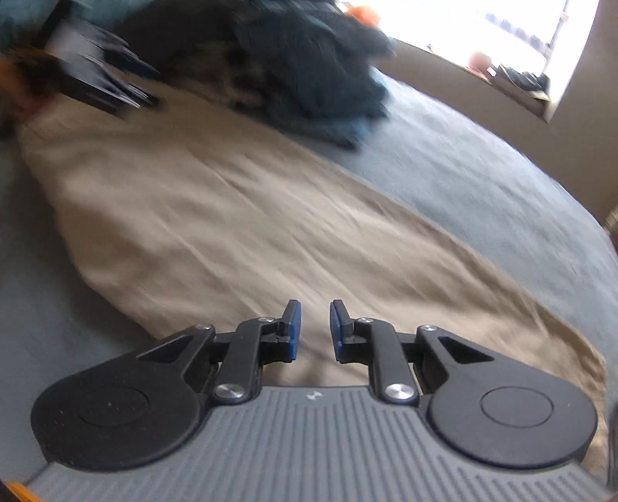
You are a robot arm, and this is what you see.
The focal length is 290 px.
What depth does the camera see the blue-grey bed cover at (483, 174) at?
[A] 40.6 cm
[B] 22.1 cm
[A] 40.6 cm
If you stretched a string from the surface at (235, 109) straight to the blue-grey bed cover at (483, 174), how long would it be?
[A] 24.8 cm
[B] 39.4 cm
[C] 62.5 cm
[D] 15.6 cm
[B] 39.4 cm
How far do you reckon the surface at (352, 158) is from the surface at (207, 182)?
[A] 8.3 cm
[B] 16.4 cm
[B] 16.4 cm
